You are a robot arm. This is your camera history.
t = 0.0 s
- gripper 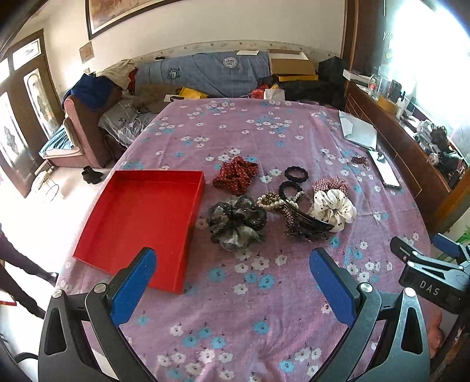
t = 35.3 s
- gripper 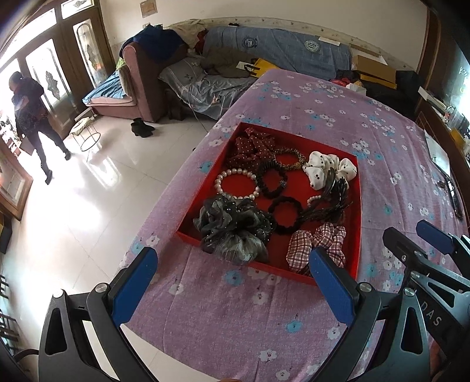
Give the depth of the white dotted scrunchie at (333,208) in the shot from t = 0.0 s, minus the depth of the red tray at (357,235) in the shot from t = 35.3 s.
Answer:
0.094 meters
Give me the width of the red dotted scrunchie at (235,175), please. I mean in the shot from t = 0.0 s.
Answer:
Roughly 0.069 meters
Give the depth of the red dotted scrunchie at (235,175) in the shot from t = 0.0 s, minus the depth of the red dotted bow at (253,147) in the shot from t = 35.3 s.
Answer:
0.076 meters
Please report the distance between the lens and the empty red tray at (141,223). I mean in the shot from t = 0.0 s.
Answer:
Roughly 0.322 meters
